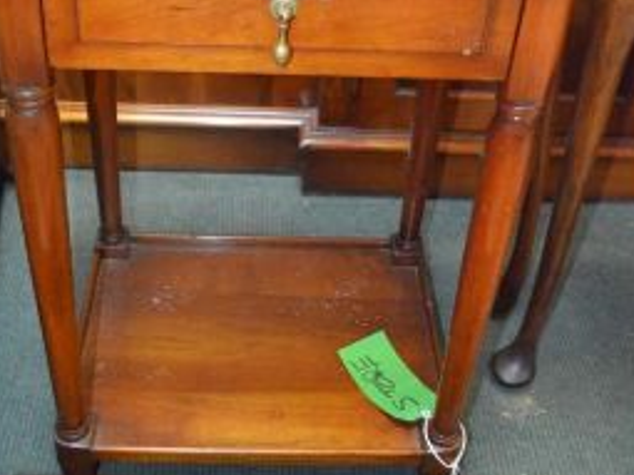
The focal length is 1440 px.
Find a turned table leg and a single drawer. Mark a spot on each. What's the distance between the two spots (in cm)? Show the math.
Turned table leg: pixel (498, 200), depth ≈ 114.7 cm
Single drawer: pixel (249, 26), depth ≈ 105.0 cm
Difference in the image plane ≈ 23.5 cm
Depth difference = 114.7 − 105.0 = 9.7 cm
Total distance = √(difference in the image plane² + depth difference²) = √(23.5² + 9.7²) = 25.4 cm
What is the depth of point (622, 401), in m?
1.53
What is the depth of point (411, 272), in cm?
157.1
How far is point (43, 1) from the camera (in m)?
1.03
